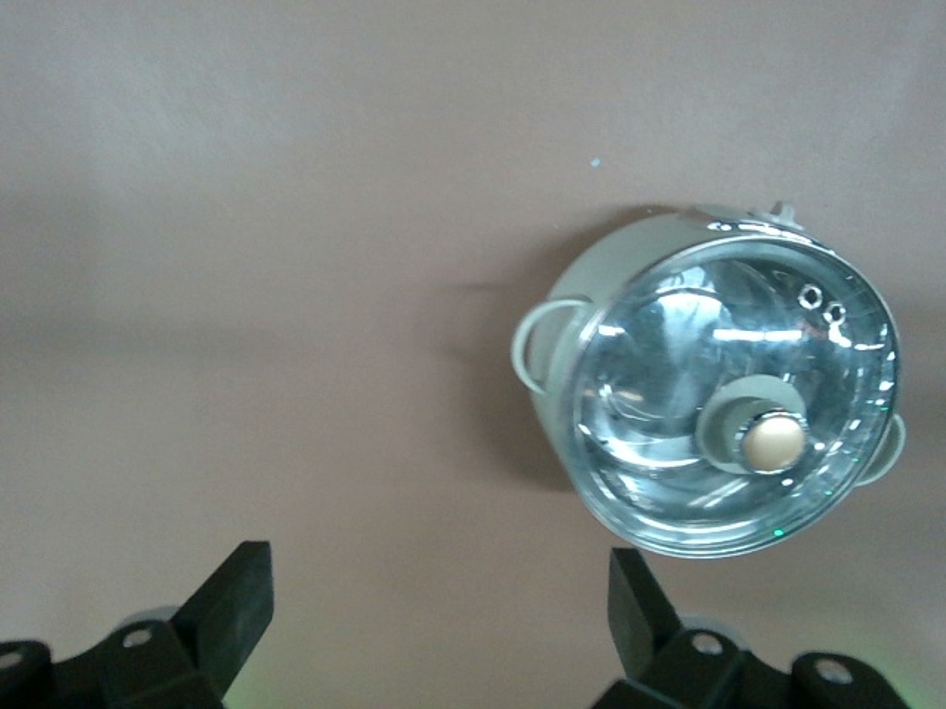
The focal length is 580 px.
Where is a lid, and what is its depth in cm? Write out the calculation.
Location: (730, 390)
Edge pixels: (572, 474), (888, 316)
Apparent span = √((888 - 572)² + (474 - 316)²) = 353 px
Physical span ≈ 23.2 cm
Distance = focal length · physical span / apparent span = 580 · 23.2 / 353 = 38.1 cm
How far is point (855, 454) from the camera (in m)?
0.412
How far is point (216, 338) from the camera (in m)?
0.496
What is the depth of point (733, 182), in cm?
47.9
